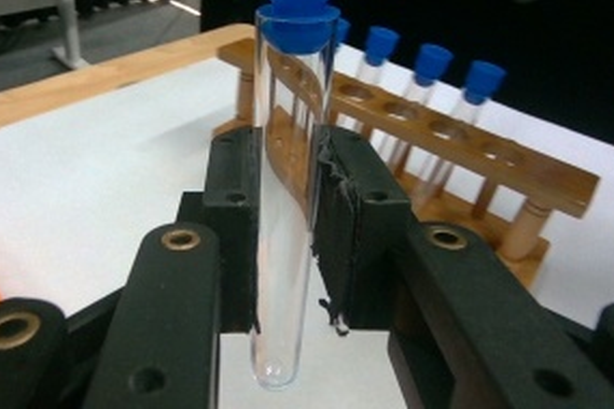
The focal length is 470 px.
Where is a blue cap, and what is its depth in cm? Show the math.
Position in the image: (487, 74)
Edges: (477, 102), (490, 63)
Size in the image = √((490 - 477)² + (102 - 63)²) = 41 px
Actual size ≈ 2.2 cm
Depth = focal length · actual size / size in the image = 470 · 2.2 / 41 = 25.2 cm
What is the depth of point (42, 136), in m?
0.378
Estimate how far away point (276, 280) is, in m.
0.089
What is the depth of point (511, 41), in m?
0.894
